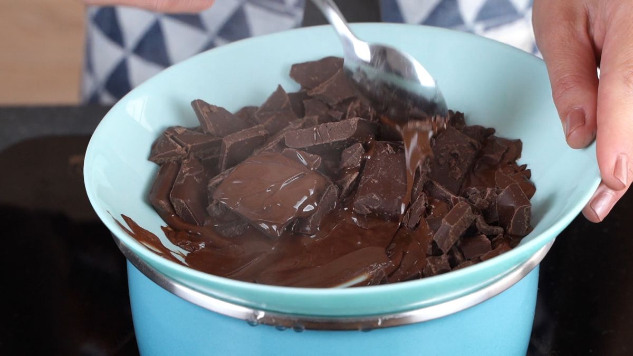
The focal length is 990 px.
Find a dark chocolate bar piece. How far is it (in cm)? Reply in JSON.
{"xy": [330, 133], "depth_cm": 42.9}
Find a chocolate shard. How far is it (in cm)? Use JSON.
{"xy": [271, 192], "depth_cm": 40.3}
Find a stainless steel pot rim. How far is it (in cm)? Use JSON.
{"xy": [333, 322], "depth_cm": 34.7}
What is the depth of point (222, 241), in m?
0.41
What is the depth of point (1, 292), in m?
0.46
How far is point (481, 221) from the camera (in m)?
0.40
